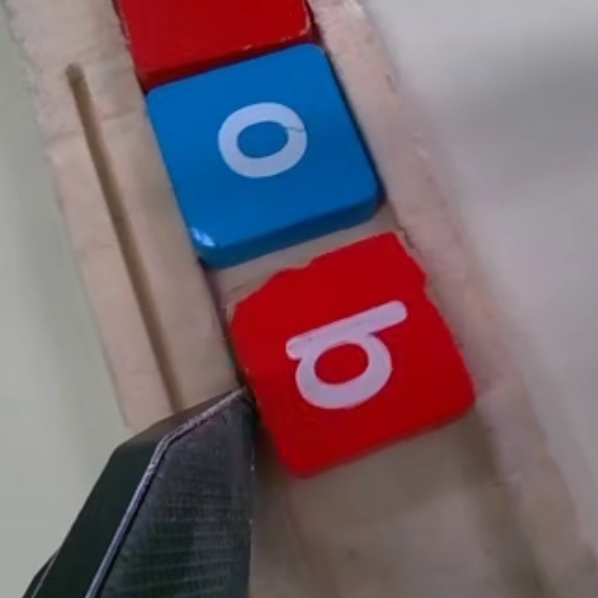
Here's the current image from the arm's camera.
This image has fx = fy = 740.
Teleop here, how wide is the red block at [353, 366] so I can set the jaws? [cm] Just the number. 3.0
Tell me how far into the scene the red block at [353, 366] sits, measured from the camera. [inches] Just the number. 4.2
